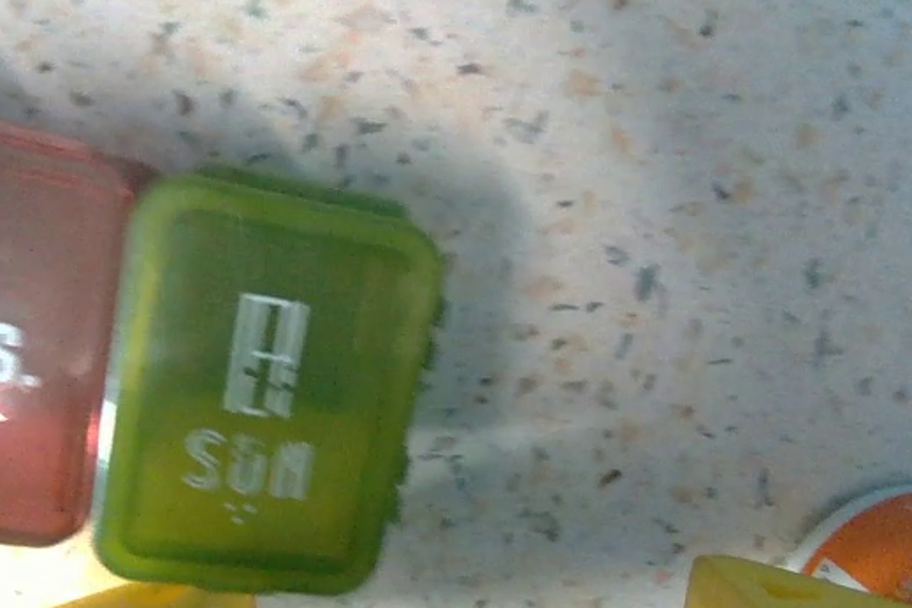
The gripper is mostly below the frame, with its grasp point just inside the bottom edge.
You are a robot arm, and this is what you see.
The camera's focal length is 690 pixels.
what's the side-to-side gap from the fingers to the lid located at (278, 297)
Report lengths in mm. 18 millimetres to the left to line up with the lid located at (278, 297).
